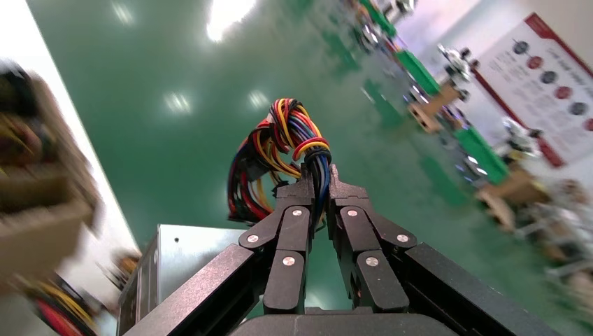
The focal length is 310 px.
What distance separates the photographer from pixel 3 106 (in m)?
0.451

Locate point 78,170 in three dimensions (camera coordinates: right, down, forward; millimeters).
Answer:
(-320, -1, 440)

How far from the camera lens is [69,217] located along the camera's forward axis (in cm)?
42.4

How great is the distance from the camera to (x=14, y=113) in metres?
0.447

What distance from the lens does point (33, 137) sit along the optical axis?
42.8 centimetres

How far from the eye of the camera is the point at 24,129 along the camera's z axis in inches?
16.79

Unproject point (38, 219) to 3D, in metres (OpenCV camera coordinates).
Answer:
(-0.341, 0.063, 0.396)

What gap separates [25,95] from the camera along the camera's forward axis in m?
0.467

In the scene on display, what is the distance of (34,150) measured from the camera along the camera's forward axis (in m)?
0.430

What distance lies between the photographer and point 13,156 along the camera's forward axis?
0.418 metres
